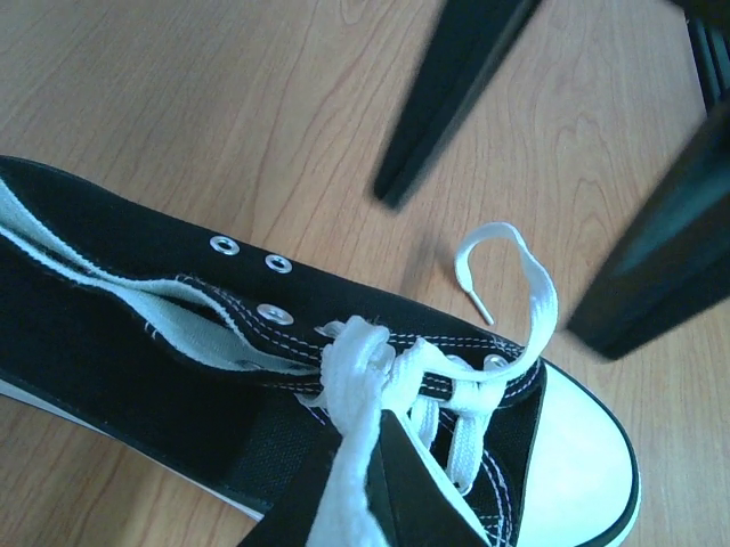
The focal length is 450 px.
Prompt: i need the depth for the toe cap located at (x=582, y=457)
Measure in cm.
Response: 15.1 centimetres from the camera.

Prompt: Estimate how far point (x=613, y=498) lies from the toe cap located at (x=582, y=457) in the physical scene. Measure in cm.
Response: Approximately 1.7 centimetres.

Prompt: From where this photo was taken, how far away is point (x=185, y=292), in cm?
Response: Somewhere near 11.1 centimetres.

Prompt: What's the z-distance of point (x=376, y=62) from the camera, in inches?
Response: Estimated at 10.0 inches.

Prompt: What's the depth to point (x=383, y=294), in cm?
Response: Around 16.0 centimetres.

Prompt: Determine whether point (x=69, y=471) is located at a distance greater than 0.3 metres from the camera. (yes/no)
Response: No.

